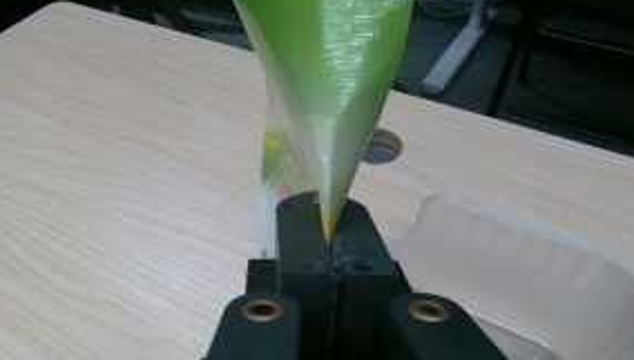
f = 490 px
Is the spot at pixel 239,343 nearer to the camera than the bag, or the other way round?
The spot at pixel 239,343

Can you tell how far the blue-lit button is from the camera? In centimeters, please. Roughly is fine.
I don't see any blue-lit button in this image.

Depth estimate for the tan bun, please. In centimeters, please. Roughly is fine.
I can't tell, because I don't see any tan bun.

